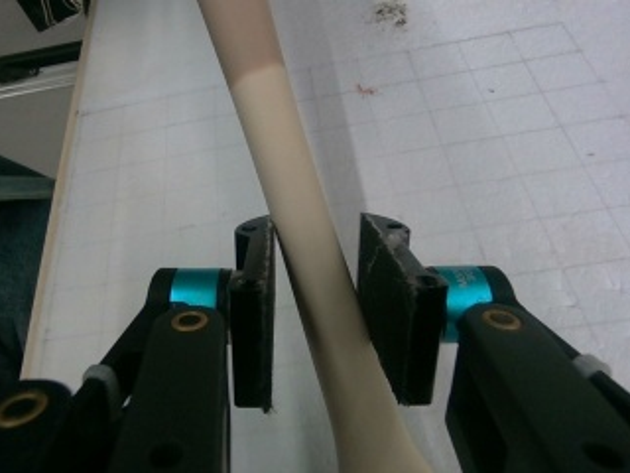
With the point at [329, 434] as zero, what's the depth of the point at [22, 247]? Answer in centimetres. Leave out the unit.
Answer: 11.6
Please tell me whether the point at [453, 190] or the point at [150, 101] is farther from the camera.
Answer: point at [150, 101]
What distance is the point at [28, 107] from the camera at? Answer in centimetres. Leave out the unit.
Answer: 116.9
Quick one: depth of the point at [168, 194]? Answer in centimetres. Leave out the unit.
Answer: 18.1
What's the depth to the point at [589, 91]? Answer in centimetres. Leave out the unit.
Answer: 18.9
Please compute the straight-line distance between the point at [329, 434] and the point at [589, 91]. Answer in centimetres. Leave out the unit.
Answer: 17.3
